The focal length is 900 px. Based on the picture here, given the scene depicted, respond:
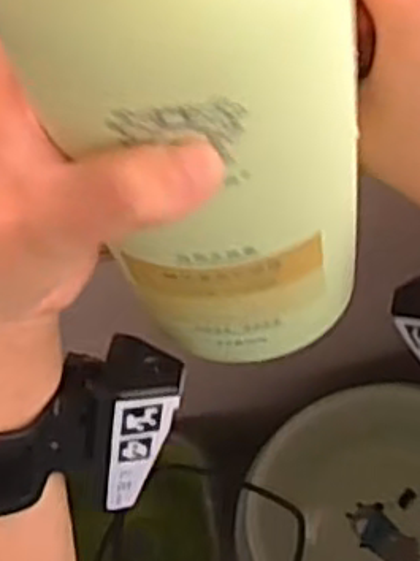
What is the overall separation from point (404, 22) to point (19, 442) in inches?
7.26

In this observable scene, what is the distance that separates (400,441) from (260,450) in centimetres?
18.4

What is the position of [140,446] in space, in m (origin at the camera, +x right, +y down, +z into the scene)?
(-0.026, 0.062, 0.333)

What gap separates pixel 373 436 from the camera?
1166 millimetres

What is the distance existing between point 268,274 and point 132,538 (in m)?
1.193

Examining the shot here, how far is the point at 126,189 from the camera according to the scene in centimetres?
21.6

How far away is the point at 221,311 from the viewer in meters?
0.310

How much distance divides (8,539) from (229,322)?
0.114 metres

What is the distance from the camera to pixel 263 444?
1.181 metres

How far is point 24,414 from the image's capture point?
31.2 cm

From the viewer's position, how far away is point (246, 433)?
1.191 metres

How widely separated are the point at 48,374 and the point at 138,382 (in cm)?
3.2

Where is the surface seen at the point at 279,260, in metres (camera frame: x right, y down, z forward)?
(0.022, -0.006, 0.284)

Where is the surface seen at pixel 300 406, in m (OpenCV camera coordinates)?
(0.120, 0.168, 1.182)

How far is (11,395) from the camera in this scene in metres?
0.306

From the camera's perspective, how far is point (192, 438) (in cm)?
129.0

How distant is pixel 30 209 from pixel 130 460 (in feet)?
0.430

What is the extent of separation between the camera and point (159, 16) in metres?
0.190
